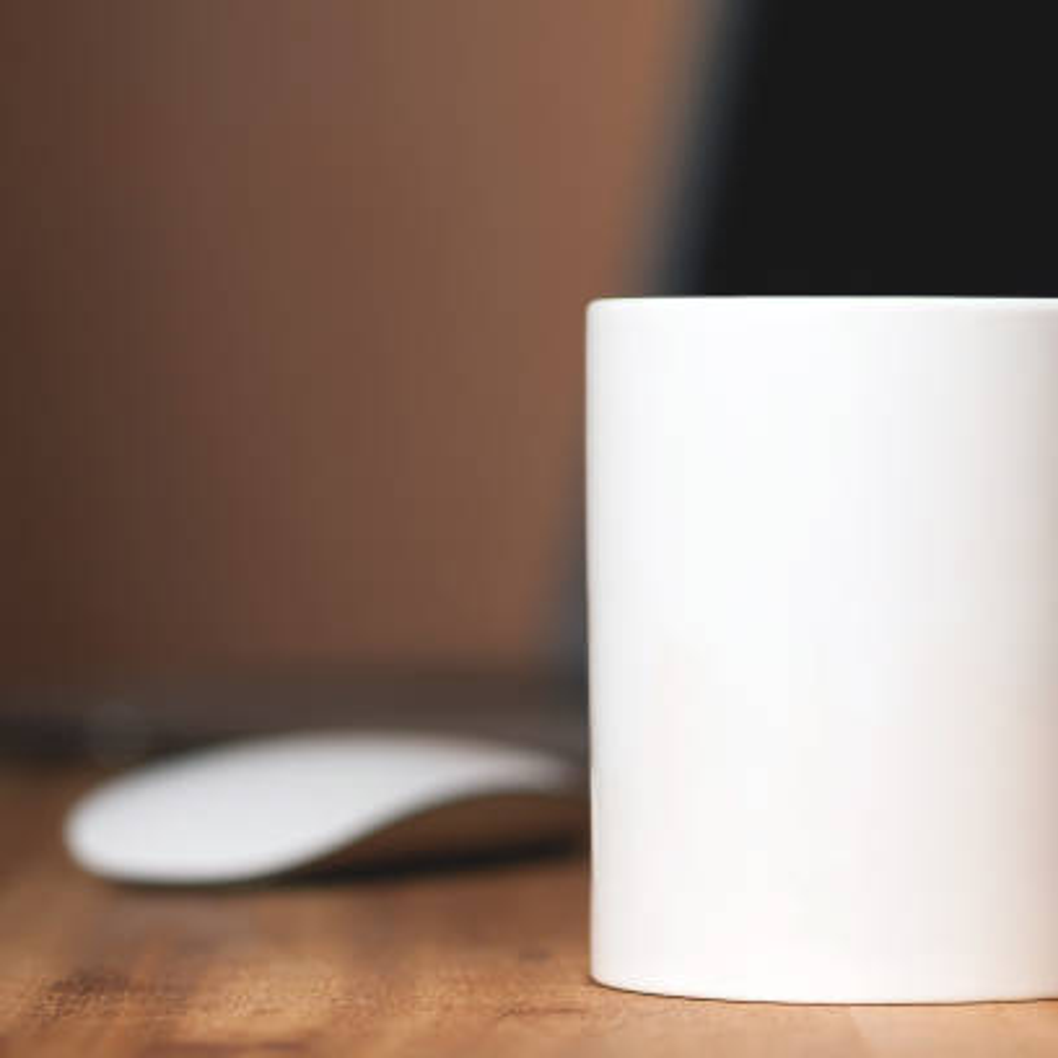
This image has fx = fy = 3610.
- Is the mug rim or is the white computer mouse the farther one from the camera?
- the white computer mouse
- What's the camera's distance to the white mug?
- about 508 mm
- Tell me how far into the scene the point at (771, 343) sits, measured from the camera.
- about 508 mm
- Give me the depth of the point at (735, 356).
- about 510 mm
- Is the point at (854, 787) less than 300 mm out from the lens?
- no
